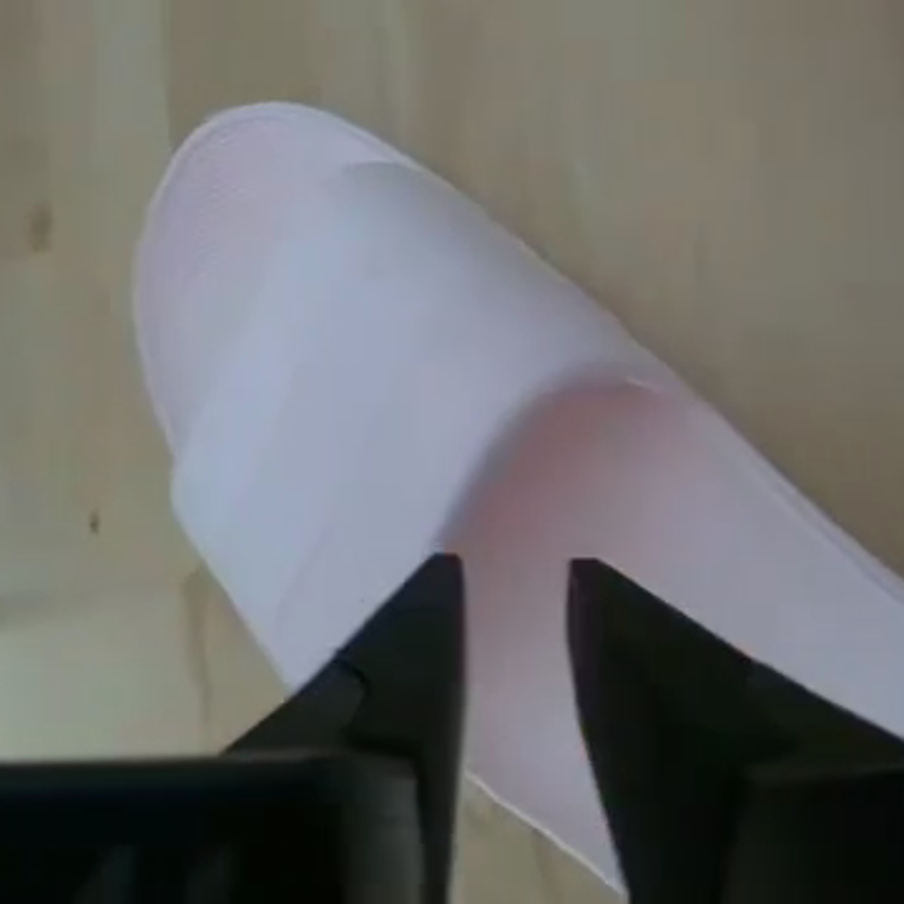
Is the pink slide at (413, 405) further left than the gripper is?
Answer: Yes
fingertips to the pink slide at (413, 405), forward component along the gripper's pointing direction only?
Answer: 5 centimeters
